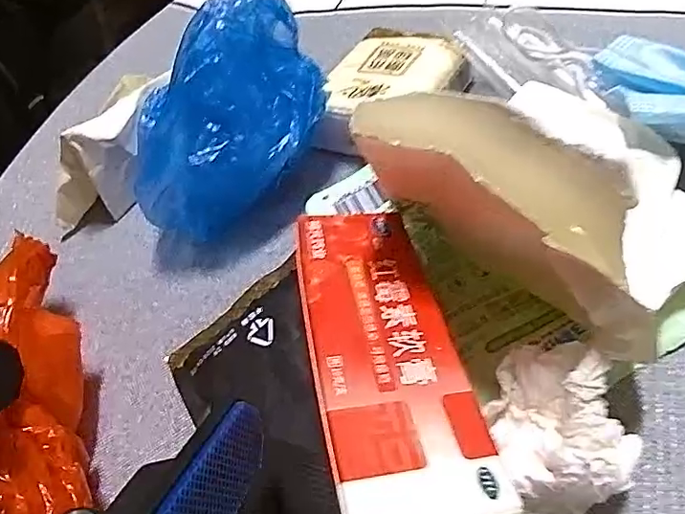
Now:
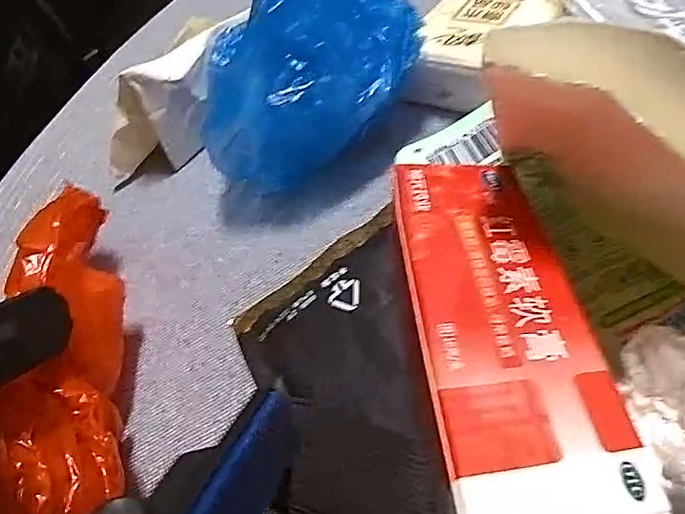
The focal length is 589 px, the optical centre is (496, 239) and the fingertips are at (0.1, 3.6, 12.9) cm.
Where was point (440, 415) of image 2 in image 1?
[328, 433]
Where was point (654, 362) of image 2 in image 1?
[526, 379]
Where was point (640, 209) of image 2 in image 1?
[499, 251]
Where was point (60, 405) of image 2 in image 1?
[31, 441]
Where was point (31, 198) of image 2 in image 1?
out of view
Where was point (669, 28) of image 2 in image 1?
[554, 72]
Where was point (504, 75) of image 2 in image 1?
[370, 143]
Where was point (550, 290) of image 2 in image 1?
[426, 324]
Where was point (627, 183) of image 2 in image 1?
[483, 230]
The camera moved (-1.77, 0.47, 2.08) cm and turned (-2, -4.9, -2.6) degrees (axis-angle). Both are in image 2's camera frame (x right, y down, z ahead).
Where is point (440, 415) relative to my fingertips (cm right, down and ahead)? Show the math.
In image 1: (328, 433)
Lens distortion: too large to triangulate
Estimated depth ≈ 9.6 cm
Right of the camera = (x − centre x) × depth ÷ focal length = (440 − 496) × 9.6 ÷ 589 = -0.9 cm
Down from the camera = (y − centre y) × depth ÷ focal length = (415 − 239) × 9.6 ÷ 589 = 2.9 cm
Offset = (right, down, depth) − fingertips = (-0.9, 2.9, 9.6) − (0.1, 3.6, 12.9) = (-1.0, -0.7, -3.3) cm
Between the fingers? maybe
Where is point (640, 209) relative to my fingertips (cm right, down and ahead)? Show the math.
In image 1: (499, 251)
Lens distortion: small
With the camera's turn undone = (499, 251) rotated by (2, 4.9, 2.6) degrees = (549, 232)
Disparity in x = 549 − 640 = -91 px
Pixels from centre = 549 − 496 = 53 px
Depth = (focal length × move right − pixels from centre × move ahead) ÷ disparity = (589 × (-1.77) − 53 × 2.08) ÷ (-91) = (-1042.53 − 110.24) ÷ (-91) = -1152.77 ÷ (-91) = 12.7 cm
Right of the camera = (x − centre x) × depth ÷ focal length = (640 − 496) × 12.7 ÷ 589 = 3.1 cm
Down from the camera = (y − centre y) × depth ÷ focal length = (209 − 239) × 12.7 ÷ 589 = -0.6 cm
Offset = (right, down, depth) − fingertips = (3.1, -0.6, 12.7) − (0.1, 3.6, 12.9) = (3.0, -4.2, -0.2) cm
Between the fingers? no
